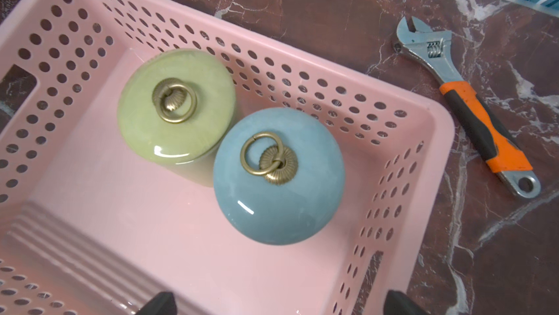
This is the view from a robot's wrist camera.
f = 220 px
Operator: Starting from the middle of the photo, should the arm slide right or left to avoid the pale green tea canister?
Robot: Right
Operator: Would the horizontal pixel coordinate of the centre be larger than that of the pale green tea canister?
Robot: Yes
